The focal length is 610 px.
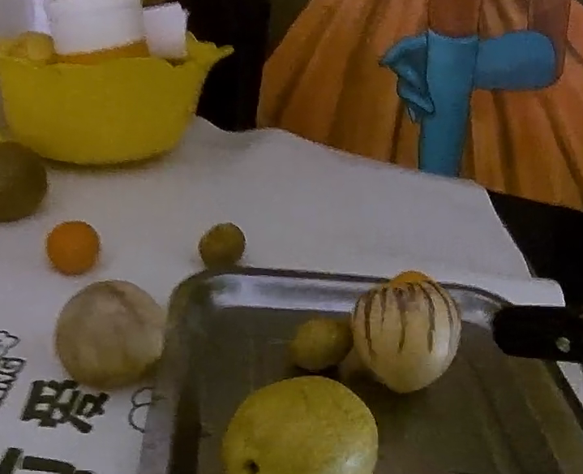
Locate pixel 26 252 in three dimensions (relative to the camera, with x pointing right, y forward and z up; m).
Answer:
(-0.166, 0.351, -0.006)

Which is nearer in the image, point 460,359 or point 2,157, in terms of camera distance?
point 460,359

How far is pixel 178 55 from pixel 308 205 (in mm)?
191

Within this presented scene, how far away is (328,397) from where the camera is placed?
19.5cm

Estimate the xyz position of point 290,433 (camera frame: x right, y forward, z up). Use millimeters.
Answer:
(0, 180, -61)

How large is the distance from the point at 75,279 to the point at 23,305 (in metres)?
0.039

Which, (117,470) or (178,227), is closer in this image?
(117,470)

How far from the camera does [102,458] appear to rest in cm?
21.8

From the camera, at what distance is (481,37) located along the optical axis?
0.778m

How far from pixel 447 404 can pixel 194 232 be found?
0.692 ft

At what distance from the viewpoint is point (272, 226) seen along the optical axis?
0.433 m

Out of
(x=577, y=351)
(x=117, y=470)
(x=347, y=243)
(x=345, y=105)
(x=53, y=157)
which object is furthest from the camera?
(x=345, y=105)

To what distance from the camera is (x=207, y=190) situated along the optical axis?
18.66 inches

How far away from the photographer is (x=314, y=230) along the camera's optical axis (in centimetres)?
43.6

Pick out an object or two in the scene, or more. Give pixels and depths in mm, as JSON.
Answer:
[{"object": "yellow pear", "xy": [297, 453], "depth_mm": 177}]

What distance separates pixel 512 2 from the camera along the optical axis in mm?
751

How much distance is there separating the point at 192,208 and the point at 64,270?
12.7 cm

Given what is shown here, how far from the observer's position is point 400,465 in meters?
0.237
